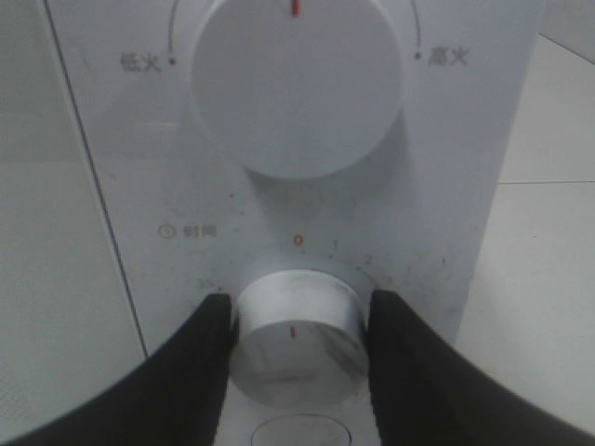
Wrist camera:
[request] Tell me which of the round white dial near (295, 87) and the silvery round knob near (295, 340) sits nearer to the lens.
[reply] the round white dial
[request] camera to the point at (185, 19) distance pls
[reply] approx. 8.9 centimeters
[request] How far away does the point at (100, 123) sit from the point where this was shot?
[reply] approx. 10.1 centimeters
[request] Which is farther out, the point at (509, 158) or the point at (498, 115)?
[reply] the point at (509, 158)
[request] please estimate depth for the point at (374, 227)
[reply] approx. 11.5 centimeters
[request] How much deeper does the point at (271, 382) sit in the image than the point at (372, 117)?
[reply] approx. 3.8 centimeters
